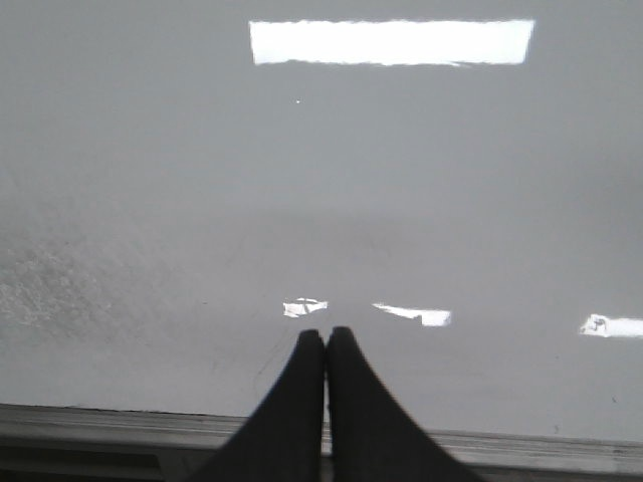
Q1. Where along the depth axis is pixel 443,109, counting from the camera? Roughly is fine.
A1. 32 cm

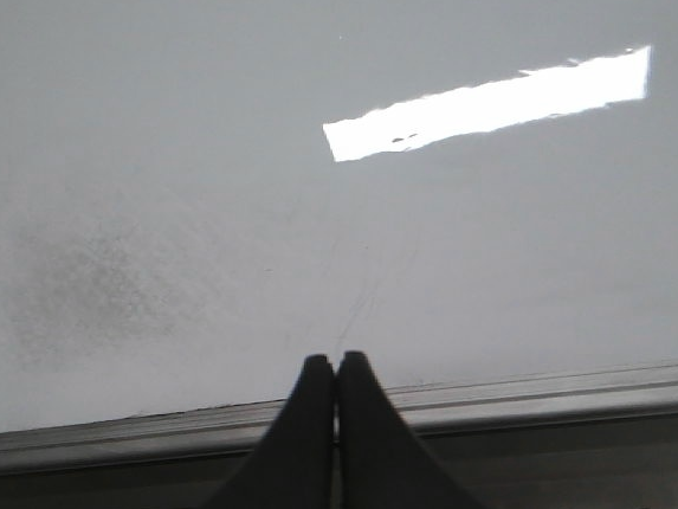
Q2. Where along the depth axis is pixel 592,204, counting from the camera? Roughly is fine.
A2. 28 cm

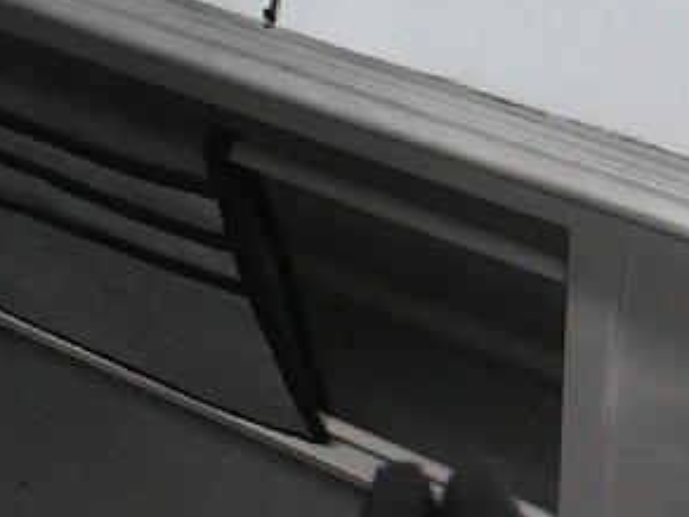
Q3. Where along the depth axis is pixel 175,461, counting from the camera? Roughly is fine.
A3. 122 cm

